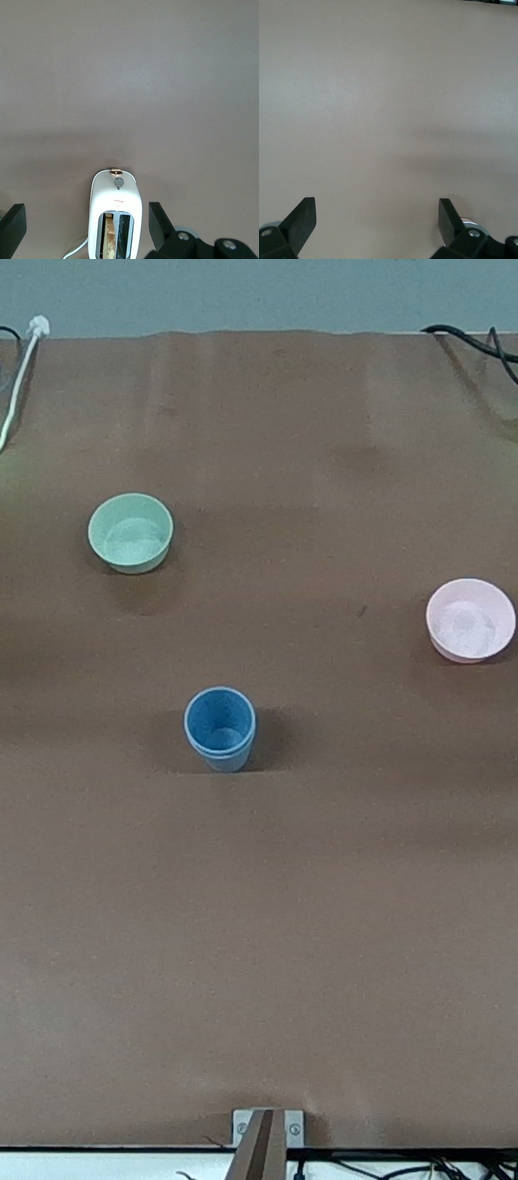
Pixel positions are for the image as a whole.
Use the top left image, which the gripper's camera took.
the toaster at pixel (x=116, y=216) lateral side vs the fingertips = right
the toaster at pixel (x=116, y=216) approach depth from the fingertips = 33.7 centimetres
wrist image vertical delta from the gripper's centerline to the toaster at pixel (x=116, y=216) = down: 19.7 centimetres
